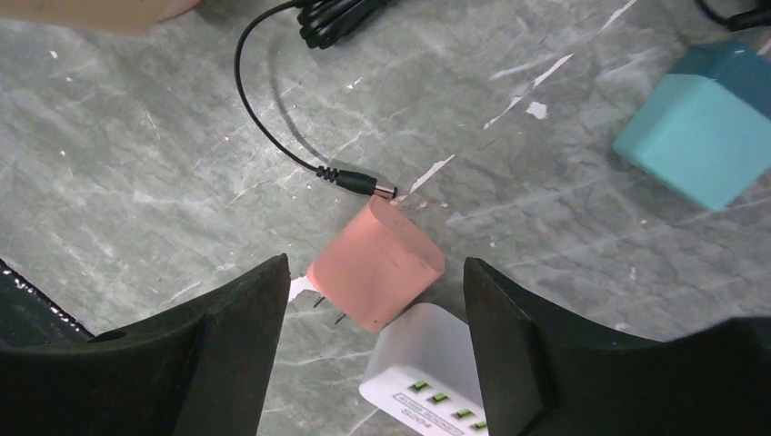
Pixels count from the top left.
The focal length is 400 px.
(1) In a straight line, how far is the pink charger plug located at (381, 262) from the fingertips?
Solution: 0.7cm
